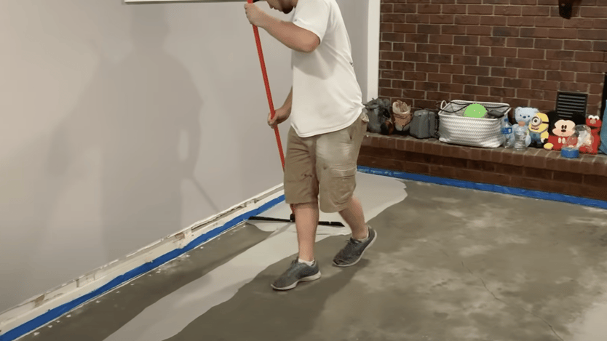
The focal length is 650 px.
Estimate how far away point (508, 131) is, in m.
4.32
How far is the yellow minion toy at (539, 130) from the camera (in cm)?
425.0
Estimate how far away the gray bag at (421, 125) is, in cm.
448.8
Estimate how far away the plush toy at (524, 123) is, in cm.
433.6
